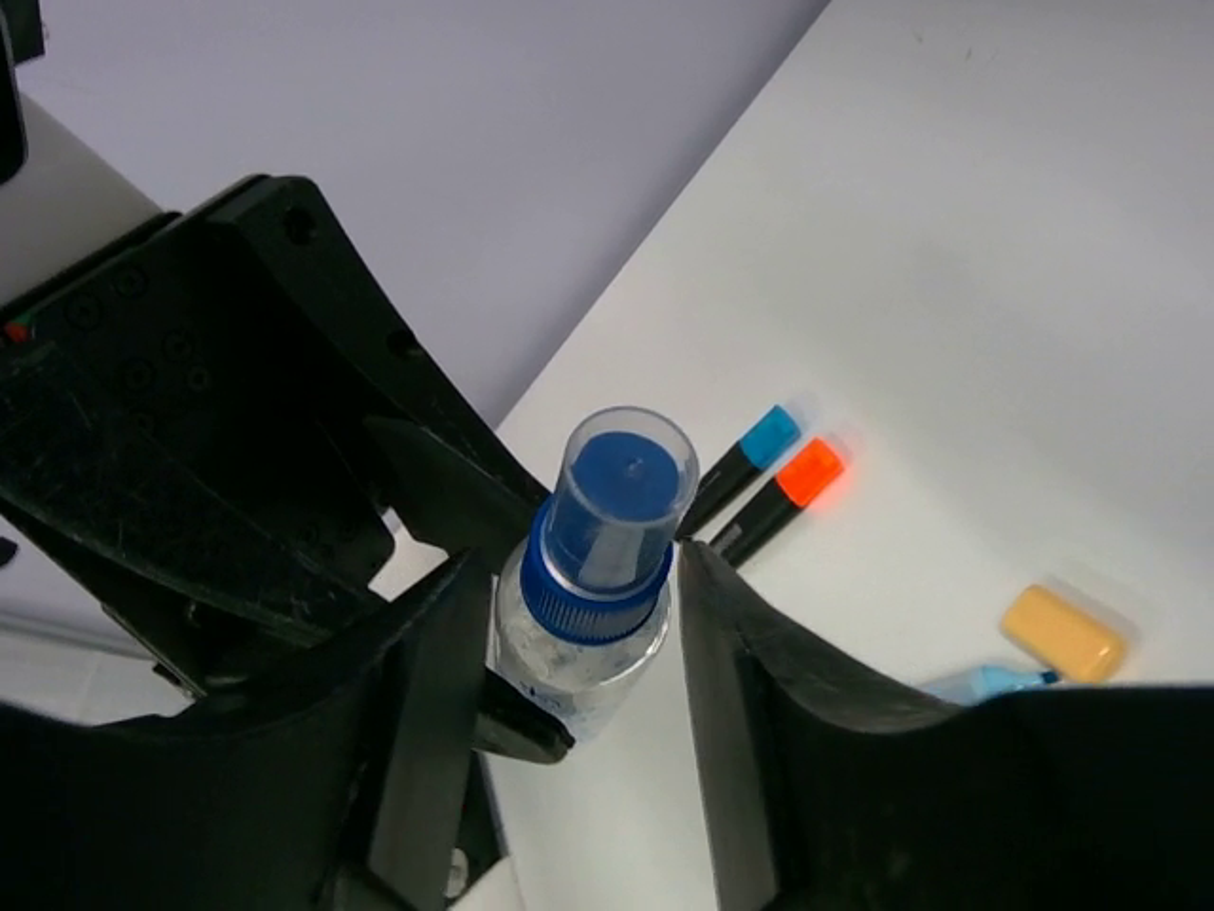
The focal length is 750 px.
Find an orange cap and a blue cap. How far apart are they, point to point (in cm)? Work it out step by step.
Orange cap: at (816, 465), depth: about 41.2 cm
Blue cap: at (778, 427), depth: about 44.3 cm
Gap in the image plane: about 2.6 cm
Depth gap = 44.3 - 41.2 = 3.1 cm
Distance = sqrt(gap in the image plane^2 + depth gap^2) = sqrt(2.6^2 + 3.1^2) = 4.0 cm
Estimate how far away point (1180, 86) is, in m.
0.36
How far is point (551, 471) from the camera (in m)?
0.62
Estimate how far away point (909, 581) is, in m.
0.36
